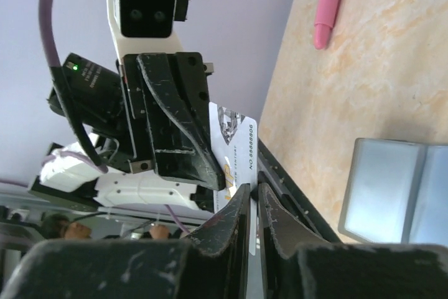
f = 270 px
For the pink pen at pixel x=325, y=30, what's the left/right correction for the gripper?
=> Probably 108 mm to the right.
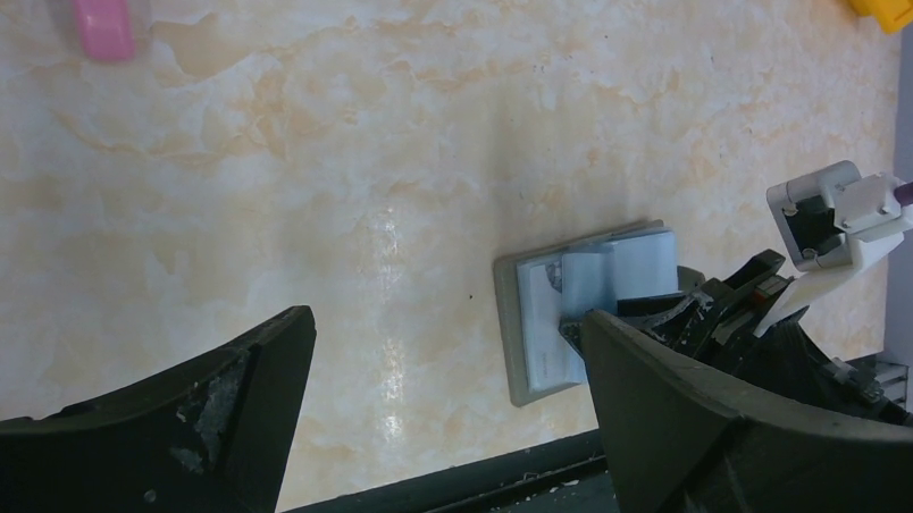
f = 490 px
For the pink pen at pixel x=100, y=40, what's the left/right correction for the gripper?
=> Probably 141 mm to the left.
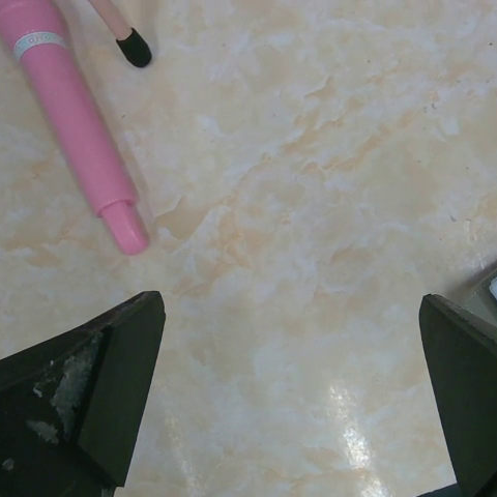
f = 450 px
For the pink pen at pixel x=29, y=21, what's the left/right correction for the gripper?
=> Probably 191 mm to the left.
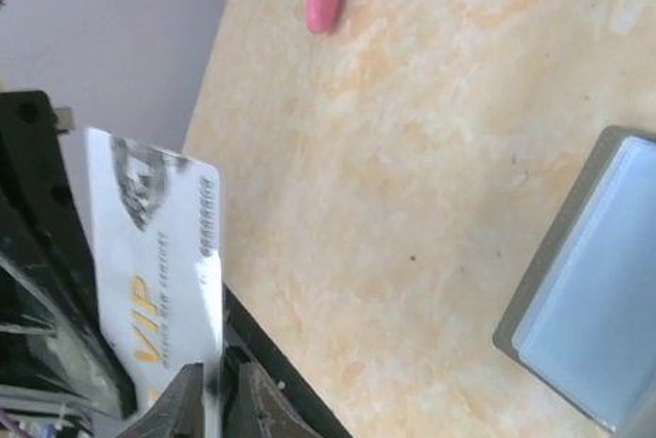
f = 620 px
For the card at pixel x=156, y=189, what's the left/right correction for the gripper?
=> Probably 15 mm to the left.
